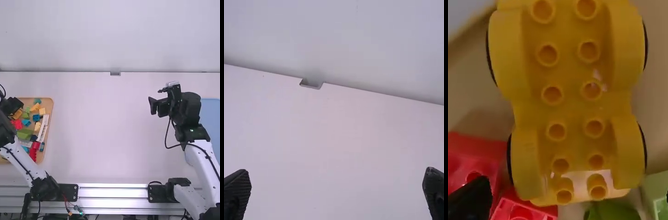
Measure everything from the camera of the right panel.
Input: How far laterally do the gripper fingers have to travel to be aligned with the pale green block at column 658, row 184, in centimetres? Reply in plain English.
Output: Taken left-right from the claw, the pale green block at column 658, row 184 is located 4 cm right.
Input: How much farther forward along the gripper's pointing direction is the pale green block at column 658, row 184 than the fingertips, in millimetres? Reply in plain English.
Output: Ignoring sideways offset, the pale green block at column 658, row 184 is ahead of the fingertips along the gripper's pointing direction by 19 mm.
